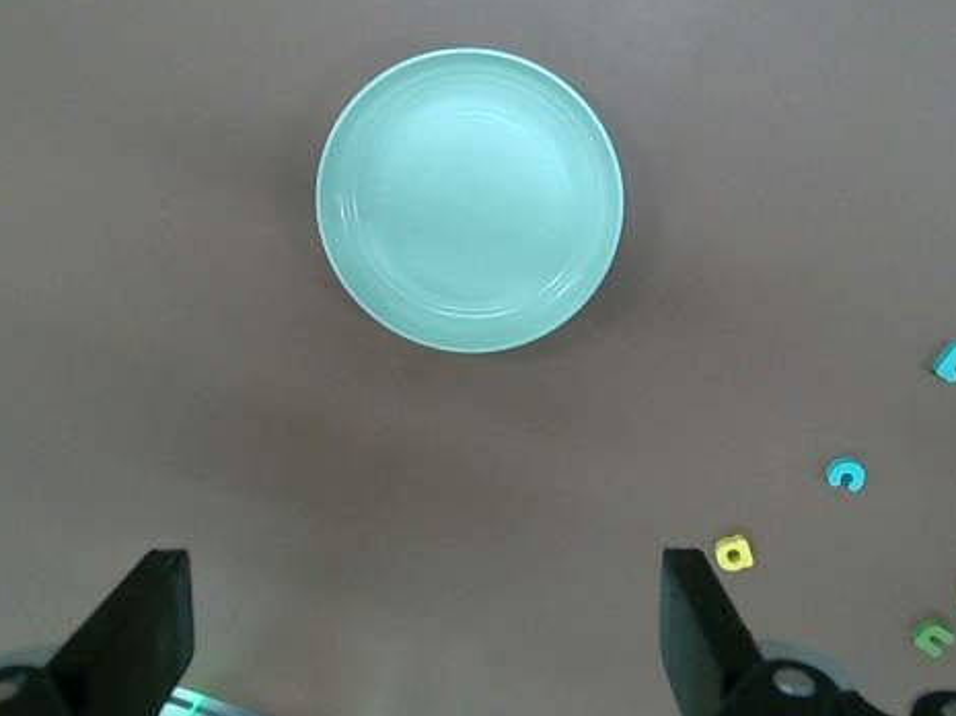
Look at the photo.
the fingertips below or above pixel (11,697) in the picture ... Above.
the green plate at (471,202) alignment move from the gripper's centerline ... Right by 0 cm / up by 7 cm.
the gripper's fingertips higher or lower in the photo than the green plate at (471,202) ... Lower.
